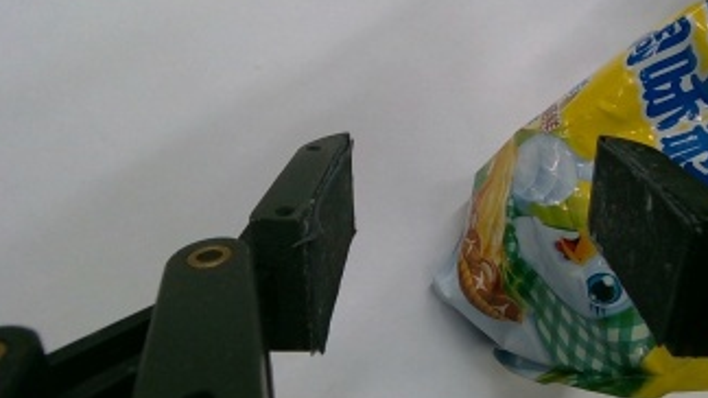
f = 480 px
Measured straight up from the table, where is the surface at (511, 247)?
roughly 5.7 cm
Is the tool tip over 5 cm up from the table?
yes
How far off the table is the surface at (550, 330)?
roughly 5.5 cm
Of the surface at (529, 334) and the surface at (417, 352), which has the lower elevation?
the surface at (417, 352)
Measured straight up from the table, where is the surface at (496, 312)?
roughly 3.6 cm
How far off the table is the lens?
roughly 20.3 cm
